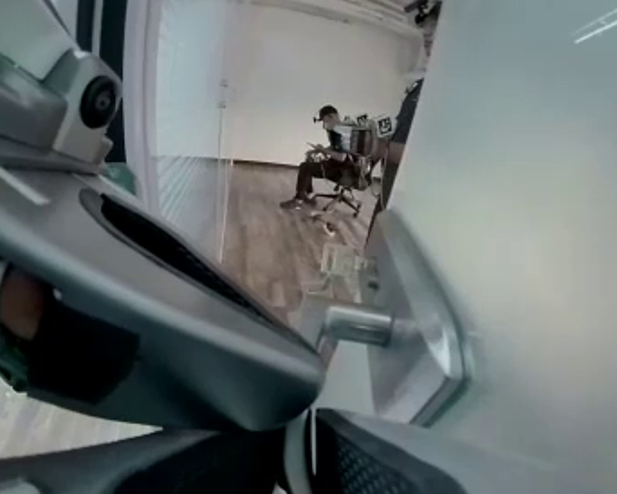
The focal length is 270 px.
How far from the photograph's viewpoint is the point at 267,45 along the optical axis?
3269 millimetres

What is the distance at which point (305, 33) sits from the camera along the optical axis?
3.280 meters

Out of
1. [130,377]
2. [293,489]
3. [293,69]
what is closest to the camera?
[130,377]

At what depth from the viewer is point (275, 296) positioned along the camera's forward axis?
1.865 metres

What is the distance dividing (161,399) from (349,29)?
179.14 inches

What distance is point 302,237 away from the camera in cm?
267.7

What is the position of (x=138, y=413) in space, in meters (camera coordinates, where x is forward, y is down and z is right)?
(0.055, 0.042, -0.044)

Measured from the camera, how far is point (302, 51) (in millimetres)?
3382

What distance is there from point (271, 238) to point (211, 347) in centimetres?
251.9

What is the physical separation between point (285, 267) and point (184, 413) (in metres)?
2.126

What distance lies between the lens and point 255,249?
2356mm

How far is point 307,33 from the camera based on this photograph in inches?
129.28

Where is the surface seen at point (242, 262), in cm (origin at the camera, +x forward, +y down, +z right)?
(216.1, 12.0, -53.0)

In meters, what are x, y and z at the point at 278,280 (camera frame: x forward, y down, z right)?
(2.022, 0.249, -0.222)

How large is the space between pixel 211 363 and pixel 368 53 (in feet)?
15.011

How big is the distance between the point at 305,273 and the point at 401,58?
3678 millimetres

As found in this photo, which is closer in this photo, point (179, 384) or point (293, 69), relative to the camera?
point (179, 384)

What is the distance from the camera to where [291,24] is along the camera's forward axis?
319.1 centimetres

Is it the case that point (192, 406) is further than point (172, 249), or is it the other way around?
point (172, 249)

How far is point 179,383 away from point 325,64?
432.2 centimetres

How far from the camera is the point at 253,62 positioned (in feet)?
10.927

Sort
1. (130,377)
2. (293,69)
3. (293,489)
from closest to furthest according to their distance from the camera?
(130,377), (293,489), (293,69)

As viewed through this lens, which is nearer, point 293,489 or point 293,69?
point 293,489
